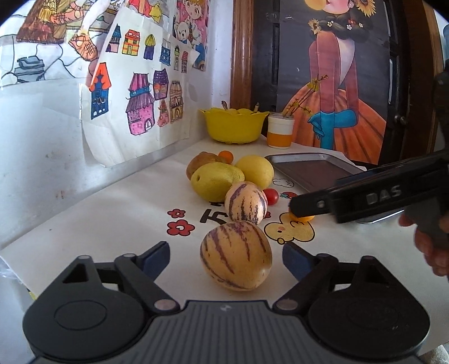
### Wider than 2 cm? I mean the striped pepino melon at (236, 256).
yes

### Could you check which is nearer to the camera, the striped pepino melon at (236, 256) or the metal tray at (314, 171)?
I'd say the striped pepino melon.

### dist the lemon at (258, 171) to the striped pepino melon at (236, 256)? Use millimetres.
Somewhere around 184 mm.

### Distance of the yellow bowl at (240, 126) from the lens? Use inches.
Approximately 22.1 in.

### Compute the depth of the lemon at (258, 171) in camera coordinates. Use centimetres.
It's 29.4 cm away.

